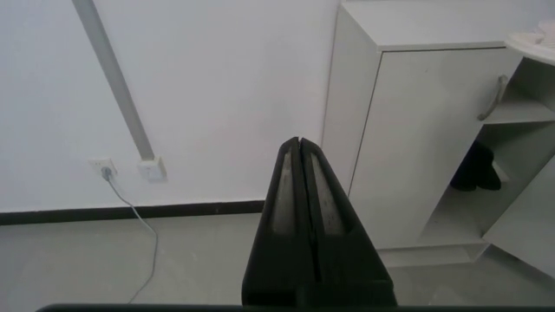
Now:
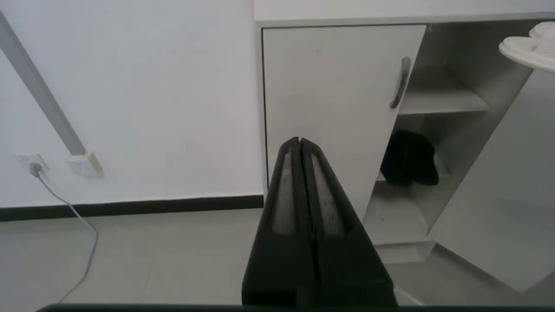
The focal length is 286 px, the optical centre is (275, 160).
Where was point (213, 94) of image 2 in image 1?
[283, 104]
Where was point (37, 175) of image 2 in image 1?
[107, 179]
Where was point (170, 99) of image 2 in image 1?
[242, 108]
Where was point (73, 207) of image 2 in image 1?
[135, 209]
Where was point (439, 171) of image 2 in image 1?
[500, 177]
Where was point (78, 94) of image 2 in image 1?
[158, 104]
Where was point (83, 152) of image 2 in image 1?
[153, 158]
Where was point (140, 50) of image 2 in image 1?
[222, 63]
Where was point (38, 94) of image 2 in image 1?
[124, 104]
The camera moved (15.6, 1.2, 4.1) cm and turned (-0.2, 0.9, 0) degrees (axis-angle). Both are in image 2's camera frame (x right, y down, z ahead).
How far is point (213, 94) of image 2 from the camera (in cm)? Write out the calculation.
Match in image 1: (283, 104)
Lens distortion: small
Without the rotation = (283, 104) rotated by (0.2, -0.9, 0) degrees = (279, 103)
Shift in x = 279 - 213 = 66 px
Pixels from centre = 279 - 275 = 4 px
Depth = (focal length * move right - pixels from centre * move ahead) / shift = (286 * 15.6 - 4 * 4.1) / 66 = (4461.6 - 16.4) / 66 = 4445.2 / 66 = 67.4 cm
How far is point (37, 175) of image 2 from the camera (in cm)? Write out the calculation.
Match in image 1: (107, 179)
Lens distortion: small
Without the rotation = (107, 179) rotated by (0.2, -0.9, 0) degrees = (101, 178)
Shift in x = 101 - 37 = 64 px
Pixels from centre = 101 - 275 = -174 px
Depth = (focal length * move right - pixels from centre * move ahead) / shift = (286 * 15.6 - (-174) * 4.1) / 64 = (4461.6 - (-713.4)) / 64 = 5175 / 64 = 80.9 cm
